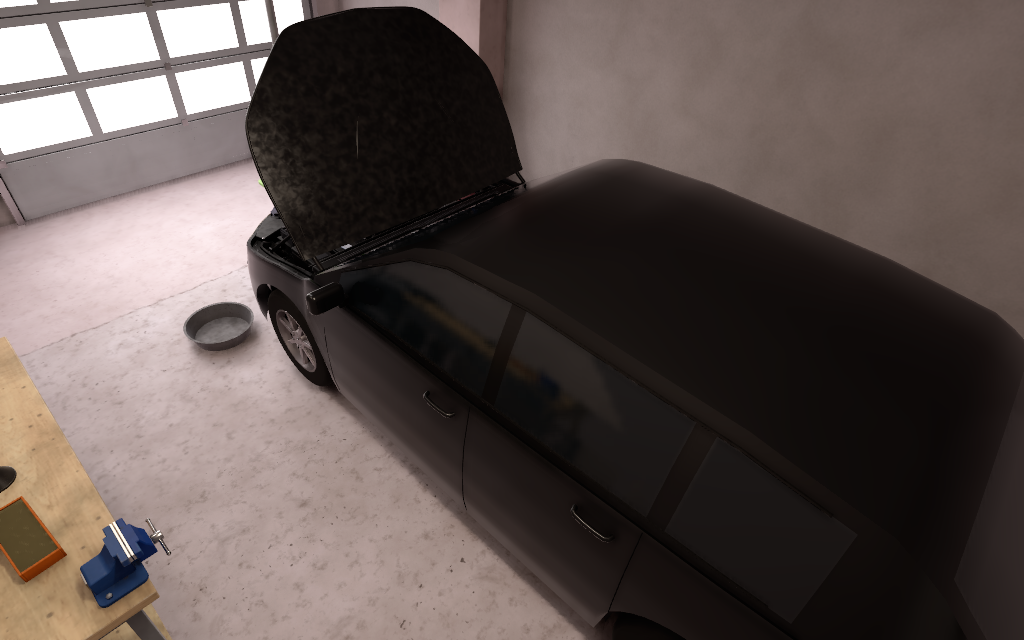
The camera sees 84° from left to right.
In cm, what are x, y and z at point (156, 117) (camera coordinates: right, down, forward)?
(-307.0, -174.9, 495.2)

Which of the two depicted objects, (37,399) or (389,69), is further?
(389,69)

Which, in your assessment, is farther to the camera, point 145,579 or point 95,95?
point 95,95

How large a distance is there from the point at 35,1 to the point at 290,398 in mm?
3461

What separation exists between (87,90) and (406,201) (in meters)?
3.314

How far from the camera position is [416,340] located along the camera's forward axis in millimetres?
2364

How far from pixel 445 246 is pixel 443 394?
59.1cm

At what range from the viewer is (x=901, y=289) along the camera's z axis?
6.995 ft

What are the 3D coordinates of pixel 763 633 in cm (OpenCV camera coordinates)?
(71.4, 89.0, 162.9)

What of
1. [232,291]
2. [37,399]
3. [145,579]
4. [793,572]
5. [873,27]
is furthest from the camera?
[232,291]

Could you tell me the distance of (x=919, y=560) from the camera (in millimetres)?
1389

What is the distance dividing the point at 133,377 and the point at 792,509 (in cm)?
358.1

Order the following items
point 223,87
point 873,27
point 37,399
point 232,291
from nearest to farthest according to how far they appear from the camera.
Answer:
point 37,399 < point 873,27 < point 232,291 < point 223,87

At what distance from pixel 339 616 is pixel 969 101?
12.220ft

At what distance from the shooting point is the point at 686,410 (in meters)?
1.669

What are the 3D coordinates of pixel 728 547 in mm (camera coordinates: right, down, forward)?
(623, 654, 1649)

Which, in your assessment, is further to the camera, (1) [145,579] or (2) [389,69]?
(2) [389,69]

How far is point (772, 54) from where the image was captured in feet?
10.507

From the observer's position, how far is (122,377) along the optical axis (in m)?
3.439

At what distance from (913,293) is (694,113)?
1.987 meters

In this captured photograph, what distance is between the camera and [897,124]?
294.5cm

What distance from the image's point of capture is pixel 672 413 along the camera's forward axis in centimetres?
169.5

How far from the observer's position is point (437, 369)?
7.584 ft
